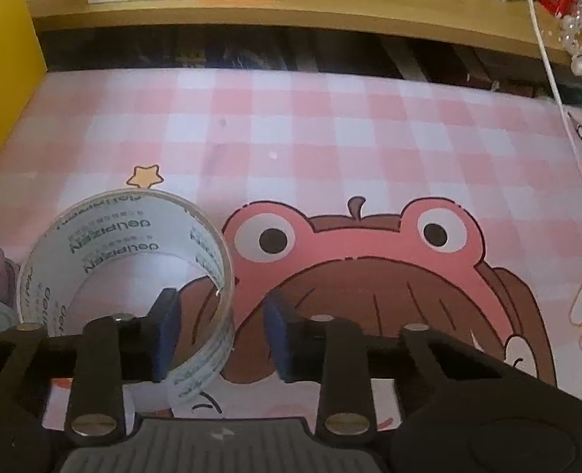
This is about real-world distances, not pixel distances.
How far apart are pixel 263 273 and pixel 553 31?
337mm

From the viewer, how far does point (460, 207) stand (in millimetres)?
234

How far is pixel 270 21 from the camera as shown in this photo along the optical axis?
0.925ft

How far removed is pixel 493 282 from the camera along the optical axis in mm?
208

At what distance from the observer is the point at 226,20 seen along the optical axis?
280 millimetres

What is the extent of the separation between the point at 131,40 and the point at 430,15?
0.809ft

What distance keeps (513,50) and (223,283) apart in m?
0.305

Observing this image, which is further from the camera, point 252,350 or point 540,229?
point 540,229

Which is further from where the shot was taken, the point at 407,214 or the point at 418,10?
the point at 418,10

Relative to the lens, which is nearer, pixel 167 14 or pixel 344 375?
pixel 344 375

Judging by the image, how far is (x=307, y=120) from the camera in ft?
0.863

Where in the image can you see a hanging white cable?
[545, 56]

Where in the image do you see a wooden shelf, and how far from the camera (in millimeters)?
(350, 8), 282 millimeters

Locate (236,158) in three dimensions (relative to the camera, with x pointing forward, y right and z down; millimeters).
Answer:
(240, -30, -44)

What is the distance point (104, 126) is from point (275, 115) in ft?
0.360

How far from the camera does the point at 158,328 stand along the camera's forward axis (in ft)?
0.305

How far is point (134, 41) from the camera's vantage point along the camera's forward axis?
0.321m

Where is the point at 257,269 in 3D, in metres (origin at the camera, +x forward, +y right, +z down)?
(0.203, -0.016, 0.015)

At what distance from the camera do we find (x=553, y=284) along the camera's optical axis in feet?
0.686

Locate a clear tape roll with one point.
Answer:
(130, 251)
